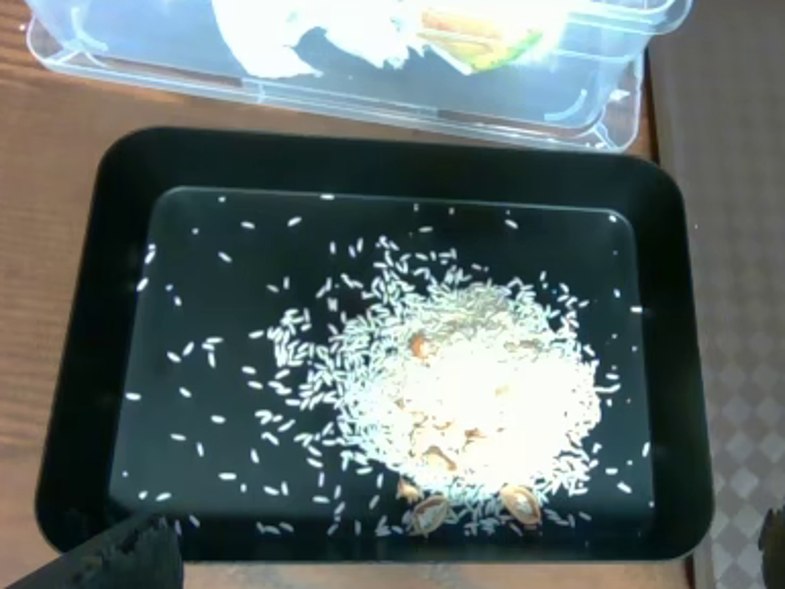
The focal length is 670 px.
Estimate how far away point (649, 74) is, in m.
0.388
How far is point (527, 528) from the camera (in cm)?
30.1
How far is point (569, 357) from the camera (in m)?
0.328
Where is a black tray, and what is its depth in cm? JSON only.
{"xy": [190, 184], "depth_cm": 33.0}
